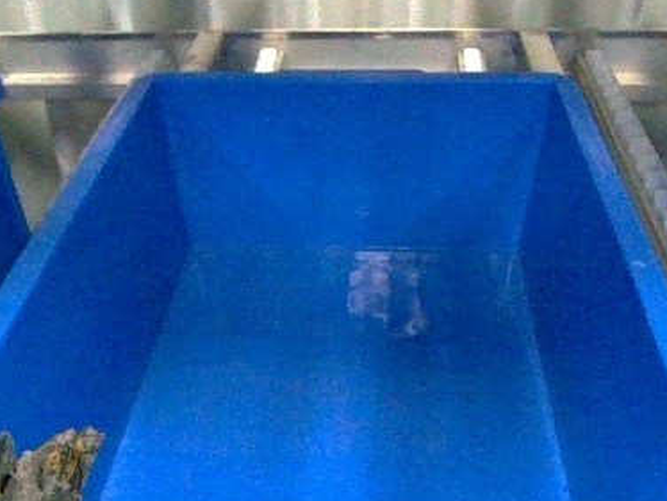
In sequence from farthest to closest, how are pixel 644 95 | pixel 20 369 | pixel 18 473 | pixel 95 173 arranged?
pixel 644 95 > pixel 95 173 > pixel 20 369 > pixel 18 473

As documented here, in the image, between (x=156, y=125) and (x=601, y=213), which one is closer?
(x=601, y=213)

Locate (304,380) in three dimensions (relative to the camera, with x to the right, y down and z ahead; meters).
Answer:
(-0.023, 0.103, 0.553)

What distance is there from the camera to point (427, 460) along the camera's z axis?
19.16 inches

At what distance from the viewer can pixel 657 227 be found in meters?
0.647

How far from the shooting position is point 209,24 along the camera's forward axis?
117.8 centimetres

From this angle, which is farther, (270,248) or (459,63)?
(459,63)

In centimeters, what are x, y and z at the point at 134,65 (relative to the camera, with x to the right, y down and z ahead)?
(-31.3, -29.0, 113.5)

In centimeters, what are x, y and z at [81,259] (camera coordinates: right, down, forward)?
(-16.0, 0.6, 45.0)

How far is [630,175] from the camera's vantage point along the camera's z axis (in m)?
0.735

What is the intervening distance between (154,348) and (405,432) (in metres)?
0.220

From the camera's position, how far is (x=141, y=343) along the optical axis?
1.841 feet

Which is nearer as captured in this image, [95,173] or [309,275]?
[95,173]

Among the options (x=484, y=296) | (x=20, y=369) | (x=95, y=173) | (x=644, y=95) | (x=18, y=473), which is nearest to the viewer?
(x=18, y=473)

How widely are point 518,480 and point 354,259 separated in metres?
0.279

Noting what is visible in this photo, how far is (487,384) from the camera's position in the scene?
54.7cm

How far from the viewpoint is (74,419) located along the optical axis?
436 millimetres

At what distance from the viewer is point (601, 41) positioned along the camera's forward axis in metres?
1.087

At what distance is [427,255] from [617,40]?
60.8cm

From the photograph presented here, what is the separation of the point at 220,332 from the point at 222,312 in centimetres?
2.7

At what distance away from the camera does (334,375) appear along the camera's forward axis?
55.7 cm

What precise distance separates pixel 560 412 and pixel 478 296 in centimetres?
15.4

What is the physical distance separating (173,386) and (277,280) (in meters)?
0.153
